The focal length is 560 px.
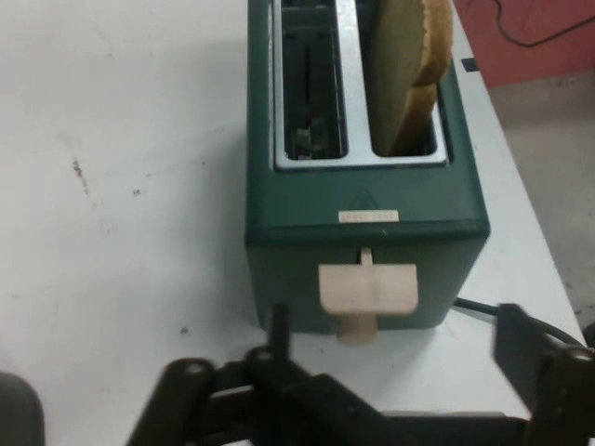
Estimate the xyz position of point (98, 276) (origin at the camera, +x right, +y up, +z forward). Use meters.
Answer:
(-0.161, -0.044, 0.455)

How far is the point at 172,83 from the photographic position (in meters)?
0.554

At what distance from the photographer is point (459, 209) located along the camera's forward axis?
0.289 meters

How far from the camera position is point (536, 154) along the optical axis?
130.4cm

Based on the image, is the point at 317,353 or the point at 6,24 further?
the point at 6,24

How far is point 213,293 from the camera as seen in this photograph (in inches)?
17.54

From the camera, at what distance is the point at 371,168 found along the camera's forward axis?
0.302 meters

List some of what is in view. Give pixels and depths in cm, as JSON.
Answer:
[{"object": "beige lever", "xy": [369, 289], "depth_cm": 29.6}]

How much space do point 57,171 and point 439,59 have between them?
0.360 m

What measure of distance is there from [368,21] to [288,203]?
0.593 feet

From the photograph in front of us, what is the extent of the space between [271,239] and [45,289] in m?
0.251

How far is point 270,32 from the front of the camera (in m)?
0.361

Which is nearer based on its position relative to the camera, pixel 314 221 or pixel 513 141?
pixel 314 221

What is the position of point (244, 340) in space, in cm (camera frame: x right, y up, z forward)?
(-4.0, -9.0, 42.5)

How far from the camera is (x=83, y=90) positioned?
1.809ft

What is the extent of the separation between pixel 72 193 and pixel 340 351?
26.9 centimetres

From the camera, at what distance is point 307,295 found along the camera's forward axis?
35.2 centimetres

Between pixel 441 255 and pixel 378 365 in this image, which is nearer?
pixel 441 255
